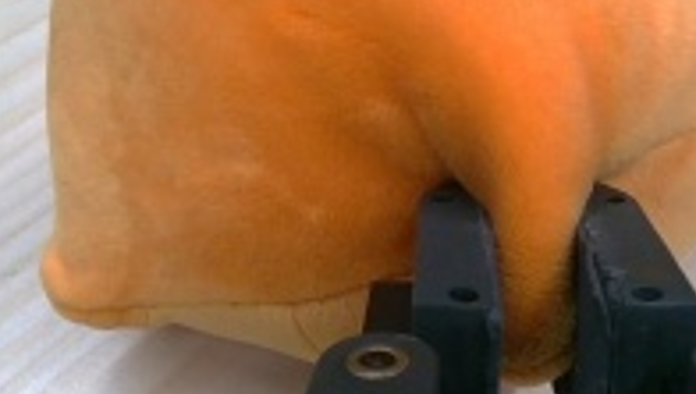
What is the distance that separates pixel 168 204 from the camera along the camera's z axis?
4.56 inches

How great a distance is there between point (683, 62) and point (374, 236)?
4.7 centimetres

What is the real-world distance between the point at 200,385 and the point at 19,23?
13.0 centimetres

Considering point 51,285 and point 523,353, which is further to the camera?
point 51,285

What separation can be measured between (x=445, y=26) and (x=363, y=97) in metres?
0.01

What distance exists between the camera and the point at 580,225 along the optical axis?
3.52 inches

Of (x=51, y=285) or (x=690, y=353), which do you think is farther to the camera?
(x=51, y=285)

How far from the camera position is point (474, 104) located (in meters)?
0.09

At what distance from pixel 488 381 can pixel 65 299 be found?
0.284 ft

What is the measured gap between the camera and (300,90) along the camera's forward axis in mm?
96

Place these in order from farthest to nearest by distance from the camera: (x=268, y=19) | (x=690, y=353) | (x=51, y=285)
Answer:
(x=51, y=285) → (x=268, y=19) → (x=690, y=353)

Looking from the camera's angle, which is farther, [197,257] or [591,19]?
[197,257]

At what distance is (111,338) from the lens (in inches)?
6.72

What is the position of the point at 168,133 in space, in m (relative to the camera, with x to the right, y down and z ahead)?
(-0.023, -0.009, 0.107)

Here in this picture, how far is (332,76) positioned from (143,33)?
2.6cm

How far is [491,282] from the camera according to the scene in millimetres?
79

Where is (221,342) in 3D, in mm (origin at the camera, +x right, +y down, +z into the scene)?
(-26, 31, 170)

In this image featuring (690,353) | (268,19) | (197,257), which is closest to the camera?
(690,353)

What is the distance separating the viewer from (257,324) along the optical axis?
0.411 feet

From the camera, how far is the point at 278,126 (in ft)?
0.33

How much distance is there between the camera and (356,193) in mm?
101

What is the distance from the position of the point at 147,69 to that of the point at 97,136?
1.9 centimetres

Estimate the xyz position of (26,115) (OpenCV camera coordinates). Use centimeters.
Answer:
(-8.2, -2.1, 21.2)
